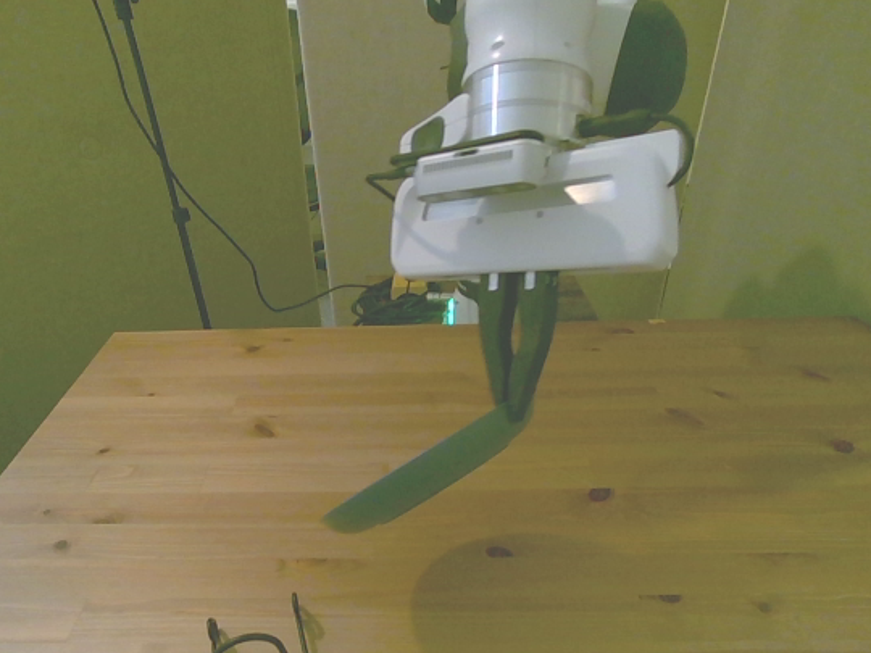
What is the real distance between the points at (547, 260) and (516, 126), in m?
0.08
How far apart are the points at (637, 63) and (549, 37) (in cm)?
11.2
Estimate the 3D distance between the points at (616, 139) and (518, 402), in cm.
17.3
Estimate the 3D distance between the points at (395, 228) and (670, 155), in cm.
19.2
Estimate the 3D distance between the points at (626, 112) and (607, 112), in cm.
1.4
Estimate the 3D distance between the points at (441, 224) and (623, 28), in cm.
19.9
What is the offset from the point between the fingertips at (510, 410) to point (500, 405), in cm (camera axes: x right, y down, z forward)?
-0.8, -0.4, -0.7
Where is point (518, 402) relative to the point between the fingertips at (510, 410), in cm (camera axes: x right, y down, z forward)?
0.3, -0.6, -1.3
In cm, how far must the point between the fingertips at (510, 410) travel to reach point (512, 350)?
4.3
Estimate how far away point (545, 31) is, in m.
0.39
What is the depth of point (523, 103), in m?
0.38
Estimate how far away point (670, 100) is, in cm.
47.8
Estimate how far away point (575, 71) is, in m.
0.39
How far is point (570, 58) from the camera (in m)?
0.39
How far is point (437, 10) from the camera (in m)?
0.80
